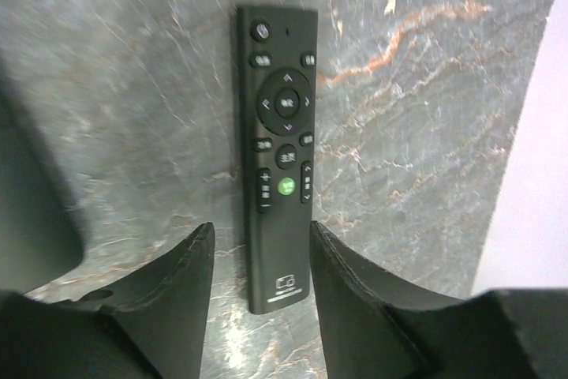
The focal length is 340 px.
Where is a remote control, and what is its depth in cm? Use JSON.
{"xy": [277, 29], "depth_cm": 14.6}
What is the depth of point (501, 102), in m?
0.275
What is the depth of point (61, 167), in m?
0.128
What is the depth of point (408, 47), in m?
0.204
